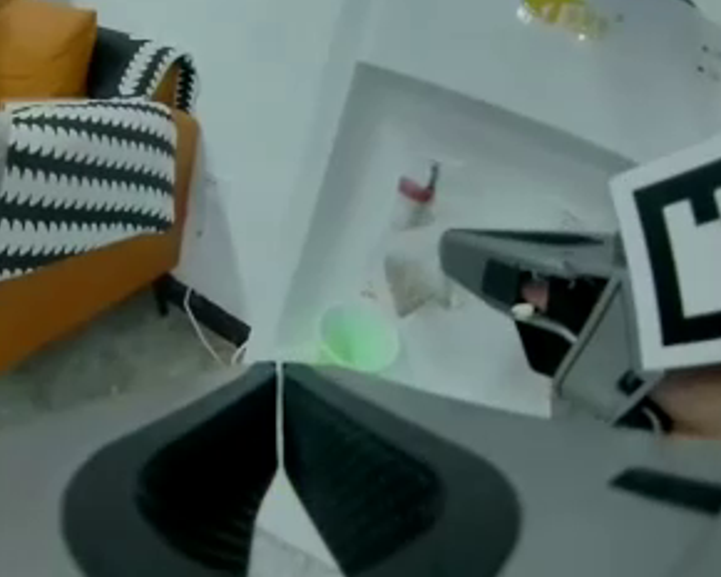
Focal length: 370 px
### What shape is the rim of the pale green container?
Round

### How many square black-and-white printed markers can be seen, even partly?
One

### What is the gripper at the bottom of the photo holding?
Nothing

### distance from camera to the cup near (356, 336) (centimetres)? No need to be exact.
35 centimeters

